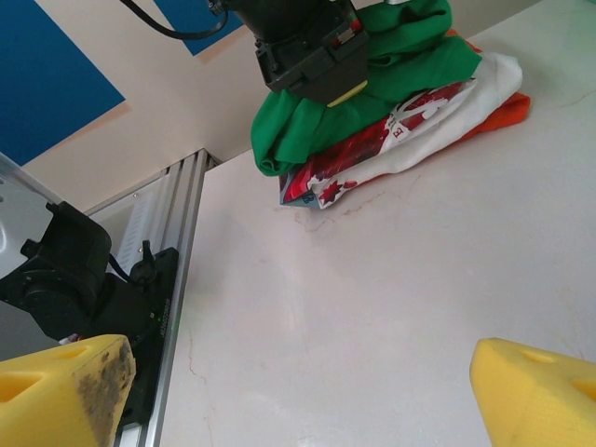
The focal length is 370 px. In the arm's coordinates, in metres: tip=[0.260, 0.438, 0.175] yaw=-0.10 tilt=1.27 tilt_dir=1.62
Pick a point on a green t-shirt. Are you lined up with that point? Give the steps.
Green t-shirt: pixel (409, 55)
Where the gripper would land if lowered vertically: below the image
Offset right in the image ~ 0.065 m
Offset up in the image ~ 0.244 m
Image right, in the arm's axes = (cos(yaw), sin(yaw)) = (cos(-0.10), sin(-0.10)) = (0.995, -0.100)
Image up, in the arm's axes = (-sin(yaw), cos(yaw)) = (0.100, 0.995)
Move = offset right * image right + offset up * image up = 0.065 * (0.995, -0.100) + 0.244 * (0.100, 0.995) = (0.089, 0.236) m
Target = tip + move = (0.260, 0.438) + (0.089, 0.236) = (0.349, 0.674) m
Distance to move = sqrt(0.089**2 + 0.236**2) = 0.252 m
Lined up (within 0.02 m)? 0.252 >= 0.02, so no
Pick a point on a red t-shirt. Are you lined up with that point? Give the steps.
Red t-shirt: pixel (372, 151)
Where the gripper would land if lowered vertically: below the image
Offset right in the image ~ 0.014 m
Offset up in the image ~ 0.222 m
Image right, in the arm's axes = (cos(yaw), sin(yaw)) = (cos(-0.10), sin(-0.10)) = (0.995, -0.100)
Image up, in the arm's axes = (-sin(yaw), cos(yaw)) = (0.100, 0.995)
Move = offset right * image right + offset up * image up = 0.014 * (0.995, -0.100) + 0.222 * (0.100, 0.995) = (0.036, 0.219) m
Target = tip + move = (0.260, 0.438) + (0.036, 0.219) = (0.296, 0.657) m
Distance to move = sqrt(0.036**2 + 0.219**2) = 0.222 m
Lined up (within 0.02 m)? 0.222 >= 0.02, so no
